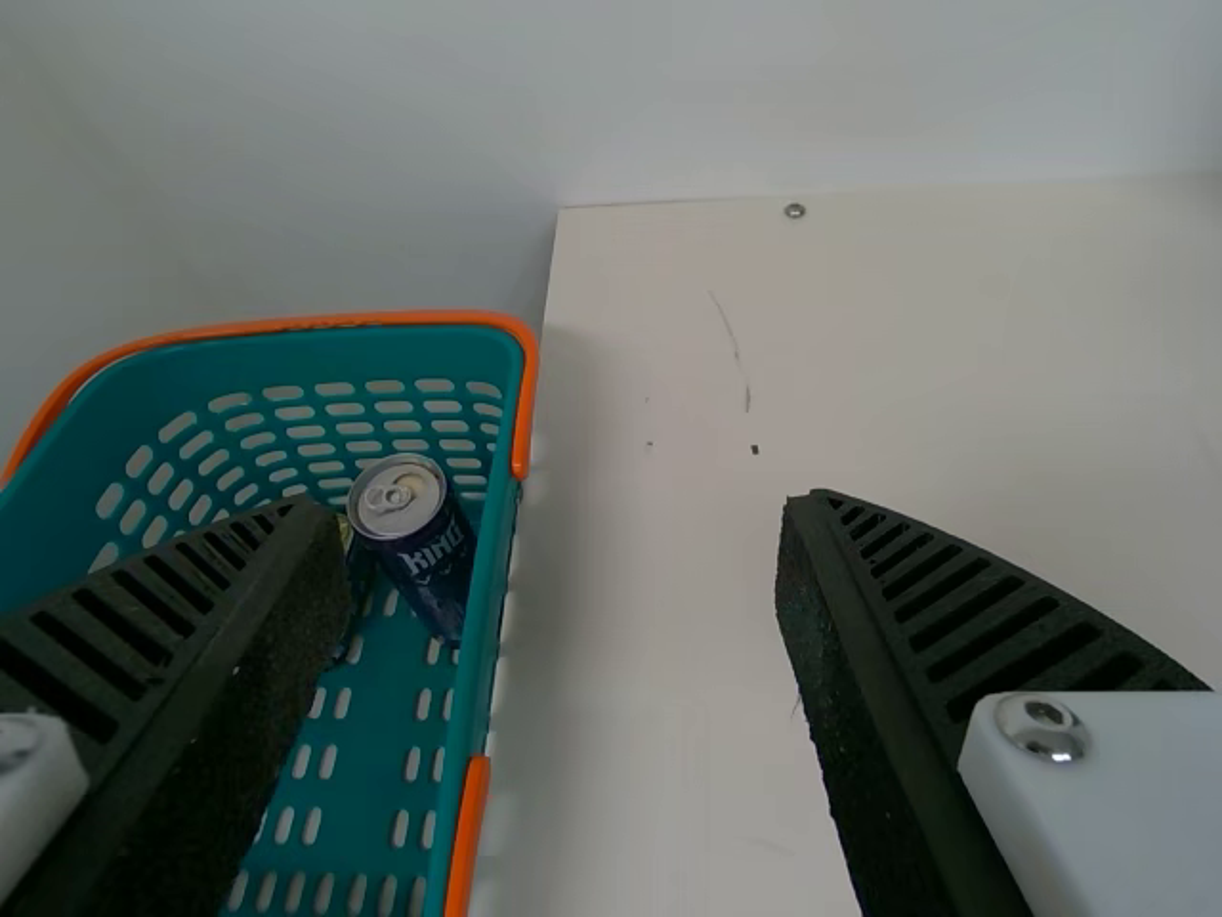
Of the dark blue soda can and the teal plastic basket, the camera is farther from the teal plastic basket.
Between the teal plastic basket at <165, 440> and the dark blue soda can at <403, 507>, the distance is 18.7 centimeters.
